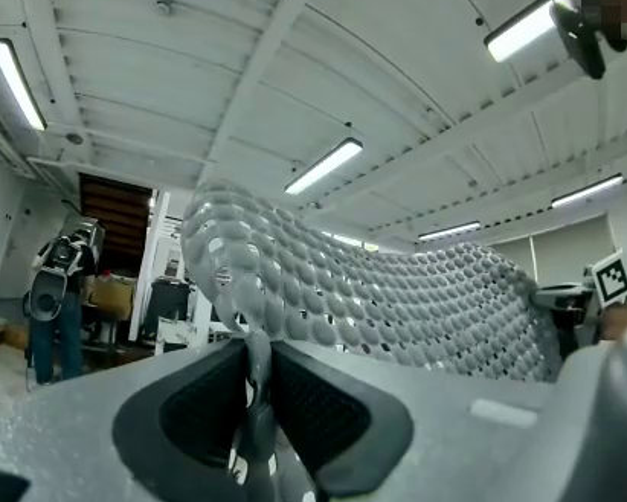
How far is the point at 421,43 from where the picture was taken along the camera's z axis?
1.34 metres

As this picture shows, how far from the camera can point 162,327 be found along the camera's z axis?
225.3 centimetres

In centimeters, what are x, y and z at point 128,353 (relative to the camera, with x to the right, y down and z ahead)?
(-229.3, 142.2, 227.5)

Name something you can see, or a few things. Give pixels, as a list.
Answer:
- mat (379,293)

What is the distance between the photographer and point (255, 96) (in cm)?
180.0

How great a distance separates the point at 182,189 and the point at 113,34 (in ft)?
7.71

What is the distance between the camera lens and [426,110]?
2.02 metres

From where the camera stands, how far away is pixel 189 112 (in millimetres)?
1851

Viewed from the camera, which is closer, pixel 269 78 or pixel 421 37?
pixel 421 37

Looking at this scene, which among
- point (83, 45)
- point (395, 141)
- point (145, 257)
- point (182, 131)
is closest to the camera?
point (83, 45)

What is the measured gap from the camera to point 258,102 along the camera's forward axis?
187.0 cm

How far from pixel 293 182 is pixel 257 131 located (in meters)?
0.75

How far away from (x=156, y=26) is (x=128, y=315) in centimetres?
339.7

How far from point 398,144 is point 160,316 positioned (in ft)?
12.64

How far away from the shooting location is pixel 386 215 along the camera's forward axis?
15.059 feet

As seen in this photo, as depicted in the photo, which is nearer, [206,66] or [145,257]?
[206,66]

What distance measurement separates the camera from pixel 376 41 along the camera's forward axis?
4.408 feet

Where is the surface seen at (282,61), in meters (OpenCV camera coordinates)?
(-0.168, -1.490, 1.474)
